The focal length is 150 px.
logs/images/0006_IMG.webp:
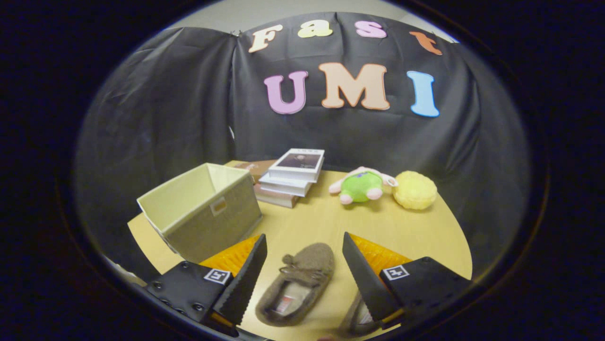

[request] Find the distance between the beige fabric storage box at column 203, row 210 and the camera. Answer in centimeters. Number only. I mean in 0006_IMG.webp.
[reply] 22.4
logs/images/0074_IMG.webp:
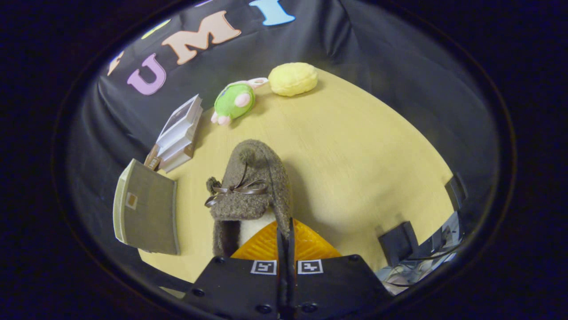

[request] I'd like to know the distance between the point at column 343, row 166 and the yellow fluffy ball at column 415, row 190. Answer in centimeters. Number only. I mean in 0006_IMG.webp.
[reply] 52.9
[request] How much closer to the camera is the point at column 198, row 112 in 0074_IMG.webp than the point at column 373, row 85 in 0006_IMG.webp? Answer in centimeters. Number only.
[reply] 14.8
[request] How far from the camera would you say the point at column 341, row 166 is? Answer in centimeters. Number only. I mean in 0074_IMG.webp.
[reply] 25.3
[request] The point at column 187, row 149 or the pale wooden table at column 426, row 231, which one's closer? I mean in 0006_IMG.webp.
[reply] pale wooden table at column 426, row 231
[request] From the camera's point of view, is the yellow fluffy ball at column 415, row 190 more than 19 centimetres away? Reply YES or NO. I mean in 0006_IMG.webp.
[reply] YES
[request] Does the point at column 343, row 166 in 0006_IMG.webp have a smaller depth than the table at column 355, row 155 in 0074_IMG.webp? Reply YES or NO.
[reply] NO
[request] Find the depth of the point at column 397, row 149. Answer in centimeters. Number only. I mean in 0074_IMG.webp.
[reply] 23.2
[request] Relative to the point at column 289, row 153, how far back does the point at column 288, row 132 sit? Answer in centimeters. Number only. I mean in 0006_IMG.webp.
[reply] 25.8
